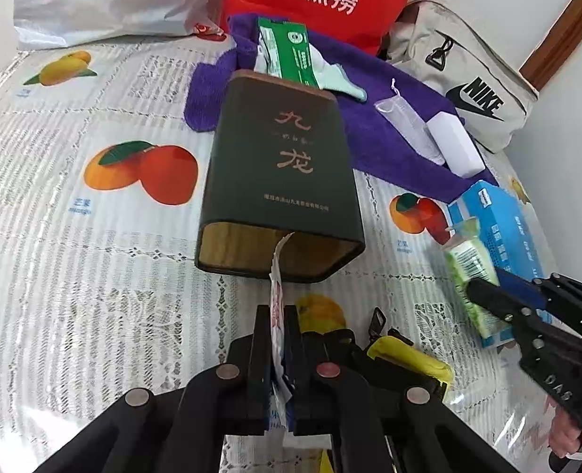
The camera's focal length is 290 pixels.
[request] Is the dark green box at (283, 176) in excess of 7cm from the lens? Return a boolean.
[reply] true
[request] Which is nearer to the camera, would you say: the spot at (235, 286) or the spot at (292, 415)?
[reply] Measured from the camera, the closer of the spot at (235, 286) and the spot at (292, 415) is the spot at (292, 415).
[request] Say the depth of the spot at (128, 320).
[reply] From the viewpoint of this photo, the spot at (128, 320) is 13.4cm away.
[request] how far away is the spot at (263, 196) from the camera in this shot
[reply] The spot at (263, 196) lies at roughly 12.6cm from the camera.
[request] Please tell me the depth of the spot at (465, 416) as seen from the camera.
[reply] Along the camera's viewing axis, the spot at (465, 416) is 17.7cm out.
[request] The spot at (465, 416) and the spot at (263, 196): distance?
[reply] distance from the spot at (465, 416) to the spot at (263, 196) is roughly 24.0cm
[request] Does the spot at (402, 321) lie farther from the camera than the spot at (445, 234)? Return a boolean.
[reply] false
